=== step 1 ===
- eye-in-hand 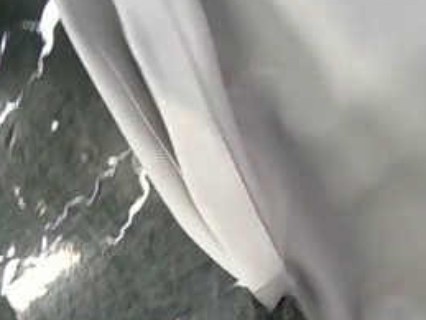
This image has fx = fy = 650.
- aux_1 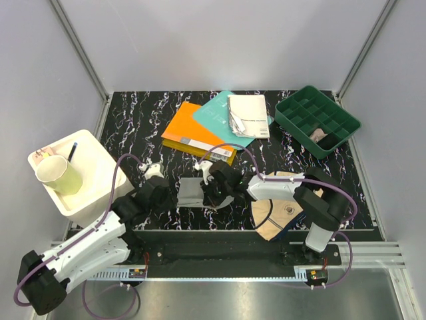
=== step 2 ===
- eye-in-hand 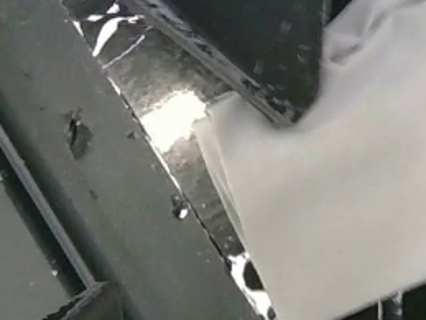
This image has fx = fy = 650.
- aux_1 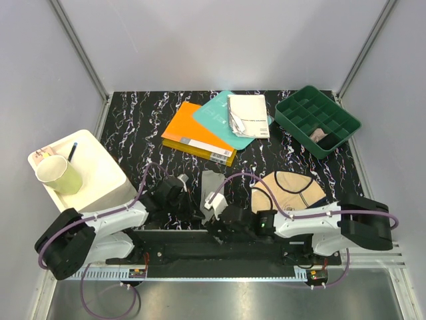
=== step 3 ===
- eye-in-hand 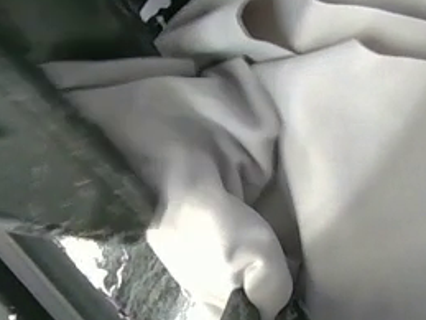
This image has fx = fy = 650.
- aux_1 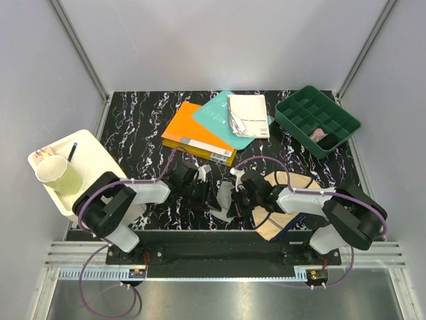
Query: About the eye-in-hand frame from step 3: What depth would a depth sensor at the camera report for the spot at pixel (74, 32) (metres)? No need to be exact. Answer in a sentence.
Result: Seen from the camera, the spot at pixel (74, 32) lies at a depth of 0.13 m.
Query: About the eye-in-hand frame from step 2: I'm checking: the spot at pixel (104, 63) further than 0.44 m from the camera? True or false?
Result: false
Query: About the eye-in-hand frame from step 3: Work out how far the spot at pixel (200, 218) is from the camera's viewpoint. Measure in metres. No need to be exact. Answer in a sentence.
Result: From where the picture was taken, the spot at pixel (200, 218) is about 0.13 m away.
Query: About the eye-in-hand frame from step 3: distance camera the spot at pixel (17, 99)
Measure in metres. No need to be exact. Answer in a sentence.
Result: Relative to the camera, the spot at pixel (17, 99) sits at a depth of 0.11 m.
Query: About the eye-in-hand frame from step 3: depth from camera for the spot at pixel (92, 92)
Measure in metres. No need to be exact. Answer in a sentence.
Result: The spot at pixel (92, 92) lies at roughly 0.13 m from the camera.
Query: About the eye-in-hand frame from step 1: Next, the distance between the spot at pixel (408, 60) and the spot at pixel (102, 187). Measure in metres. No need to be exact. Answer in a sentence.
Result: In the real scene, the spot at pixel (408, 60) and the spot at pixel (102, 187) are separated by 0.09 m, point to point.
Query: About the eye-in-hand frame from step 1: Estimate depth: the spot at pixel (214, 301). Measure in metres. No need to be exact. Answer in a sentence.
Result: The spot at pixel (214, 301) has a depth from the camera of 0.18 m.
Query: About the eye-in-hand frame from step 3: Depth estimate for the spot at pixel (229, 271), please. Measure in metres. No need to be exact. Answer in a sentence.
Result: The spot at pixel (229, 271) appears at a camera distance of 0.13 m.
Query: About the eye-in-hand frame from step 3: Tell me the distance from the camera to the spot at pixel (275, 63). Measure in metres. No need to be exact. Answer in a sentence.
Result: The scene depth at the spot at pixel (275, 63) is 0.13 m.
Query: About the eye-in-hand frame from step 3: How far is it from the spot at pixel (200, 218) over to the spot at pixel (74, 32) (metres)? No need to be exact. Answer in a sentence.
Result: The segment joining the spot at pixel (200, 218) and the spot at pixel (74, 32) has a length of 0.04 m.
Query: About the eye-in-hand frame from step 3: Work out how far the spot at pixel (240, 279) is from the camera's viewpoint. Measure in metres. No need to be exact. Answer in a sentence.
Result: Along the camera's viewing axis, the spot at pixel (240, 279) is 0.13 m out.
